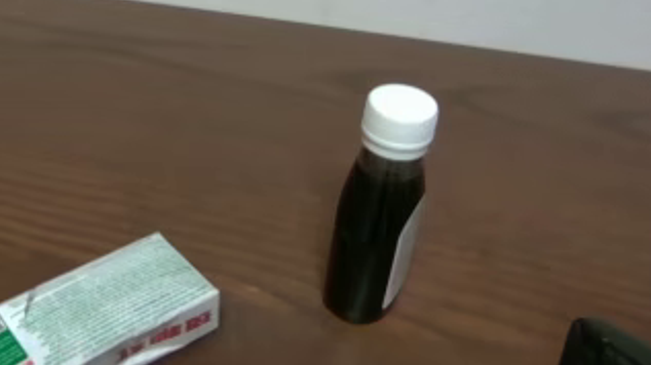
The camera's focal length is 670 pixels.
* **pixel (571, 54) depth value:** 604 millimetres
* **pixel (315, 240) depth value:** 376 millimetres
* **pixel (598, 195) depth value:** 449 millimetres
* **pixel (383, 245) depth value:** 305 millimetres
